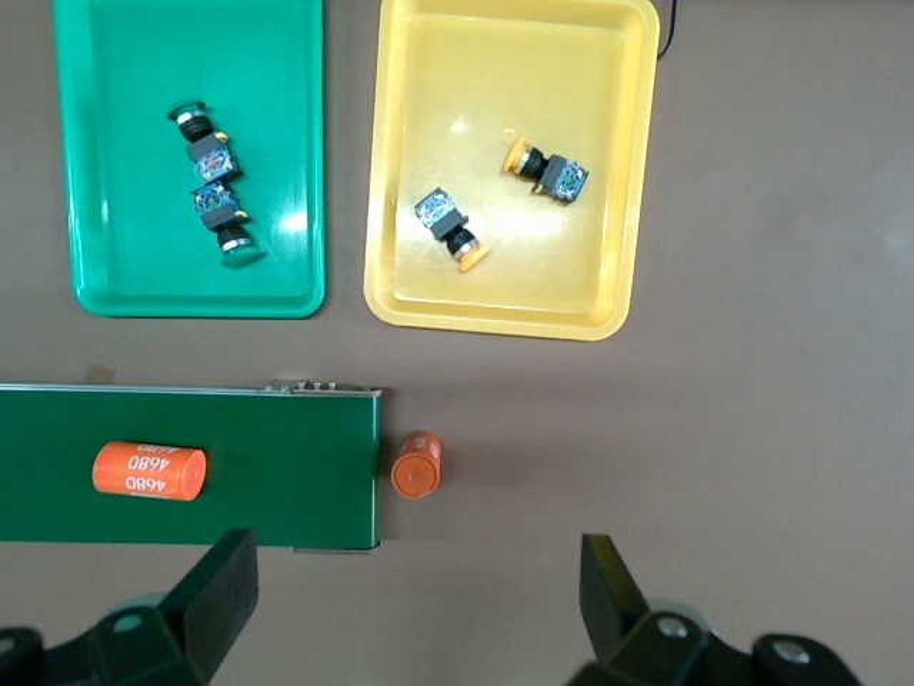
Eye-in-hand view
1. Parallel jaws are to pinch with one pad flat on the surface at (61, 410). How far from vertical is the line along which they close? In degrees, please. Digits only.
0
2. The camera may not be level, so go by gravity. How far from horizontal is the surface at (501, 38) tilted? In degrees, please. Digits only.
1
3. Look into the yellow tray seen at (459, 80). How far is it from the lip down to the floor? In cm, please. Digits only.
2.6
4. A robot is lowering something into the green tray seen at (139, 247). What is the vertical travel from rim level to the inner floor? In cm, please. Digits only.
2.1
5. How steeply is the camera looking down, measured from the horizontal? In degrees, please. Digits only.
84
